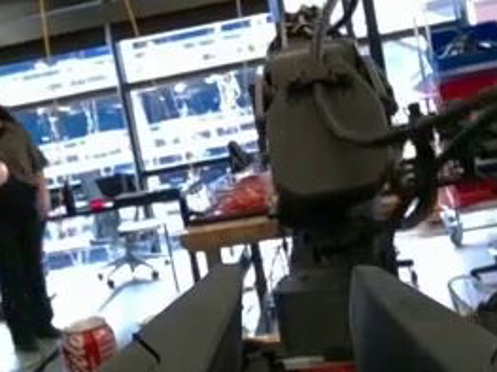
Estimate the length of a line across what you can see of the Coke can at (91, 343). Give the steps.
Real span ≈ 6.4 cm
Edges: (64, 357), (112, 334)
Apparent span = √((112 − 64)² + (357 − 334)²) = 53 px
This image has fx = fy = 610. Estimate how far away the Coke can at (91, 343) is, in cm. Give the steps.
Distance from the camera = focal length × real span ÷ apparent span = 610 × 6.4 ÷ 53 = 73.7 cm
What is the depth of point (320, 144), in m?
0.293
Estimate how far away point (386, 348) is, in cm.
8.5
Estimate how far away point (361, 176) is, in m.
0.287
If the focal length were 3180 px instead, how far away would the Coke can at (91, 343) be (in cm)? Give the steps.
Distance from the camera = focal length × real span ÷ apparent span = 3180 × 6.4 ÷ 53 = 384.0 cm
